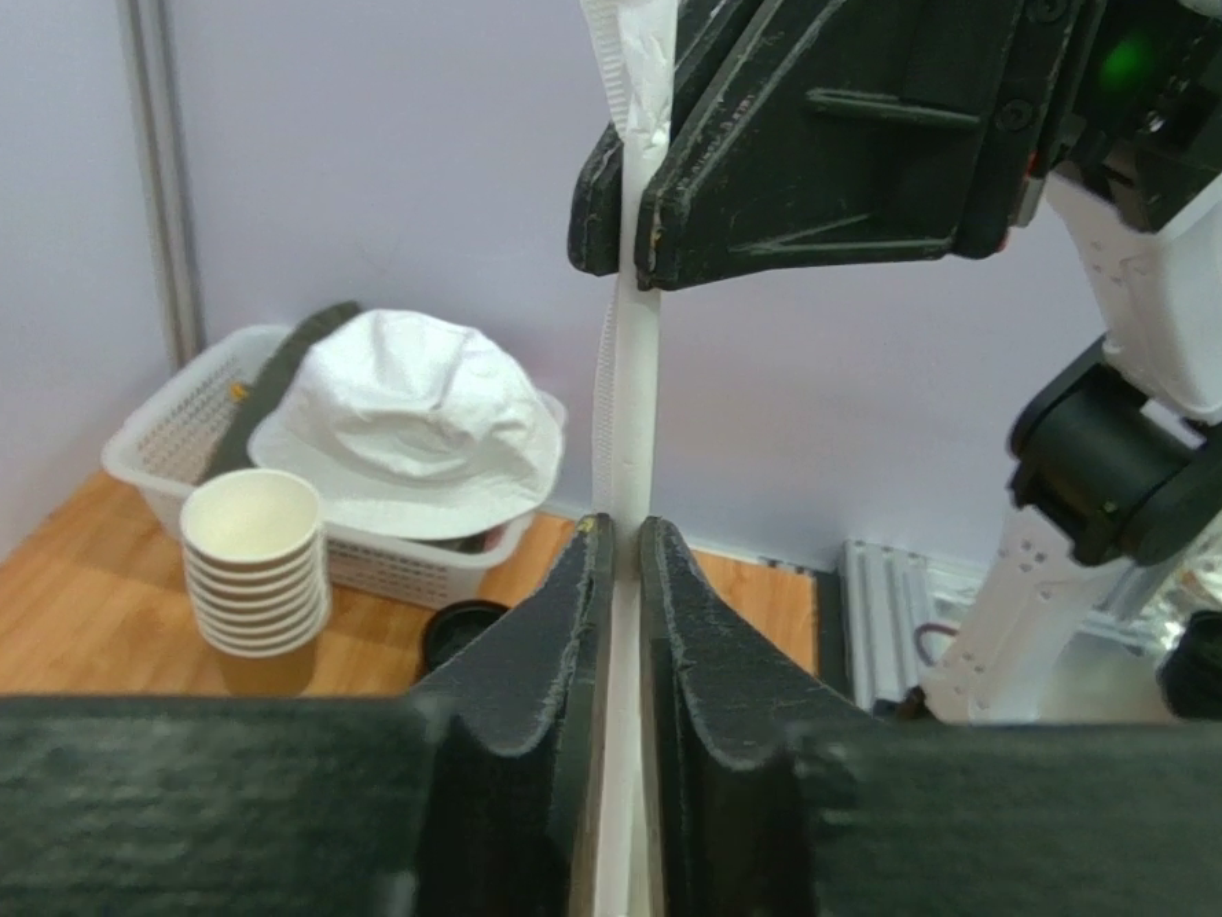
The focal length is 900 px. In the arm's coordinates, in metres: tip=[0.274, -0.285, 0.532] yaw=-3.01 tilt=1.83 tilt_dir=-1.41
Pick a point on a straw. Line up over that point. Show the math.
Straw: pixel (631, 382)
Where the gripper would land: (626, 544)
Error right in the picture ≈ -0.002 m
Error up in the picture ≈ 0.005 m
Picture right, in the arm's axes = (cos(yaw), sin(yaw)) = (cos(-3.01), sin(-3.01)) = (-0.991, -0.131)
Picture up, in the arm's axes = (-sin(yaw), cos(yaw)) = (0.131, -0.991)
Move = error right * picture right + error up * picture up = -0.002 * (-0.991, -0.131) + 0.005 * (0.131, -0.991) = (0.003, -0.005) m
New position = tip + move = (0.274, -0.285) + (0.003, -0.005) = (0.277, -0.290) m
Length of the move = sqrt(0.003^2 + (-0.005)^2) = 0.006 m
Already lined up (within 0.02 m)? 0.006 < 0.02, so yes
